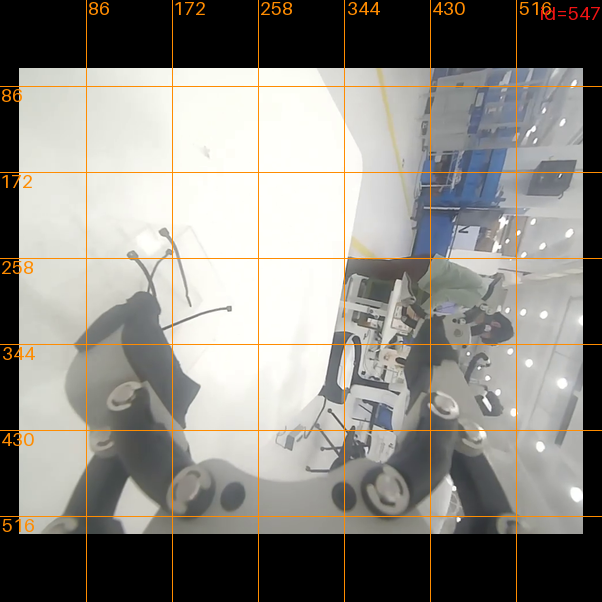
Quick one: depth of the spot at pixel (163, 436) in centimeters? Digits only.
7.0
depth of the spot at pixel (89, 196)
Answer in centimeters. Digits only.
16.5
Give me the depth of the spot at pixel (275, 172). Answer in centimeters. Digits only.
33.6
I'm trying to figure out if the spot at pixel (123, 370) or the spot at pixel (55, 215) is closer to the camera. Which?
spot at pixel (123, 370)
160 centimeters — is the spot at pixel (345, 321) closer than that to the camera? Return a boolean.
false
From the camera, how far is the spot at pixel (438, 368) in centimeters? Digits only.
9.7
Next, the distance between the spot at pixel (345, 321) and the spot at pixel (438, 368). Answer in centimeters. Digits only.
314.8
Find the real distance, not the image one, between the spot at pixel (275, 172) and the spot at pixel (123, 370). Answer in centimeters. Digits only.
31.5
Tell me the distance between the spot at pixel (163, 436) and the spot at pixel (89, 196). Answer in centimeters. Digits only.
17.1
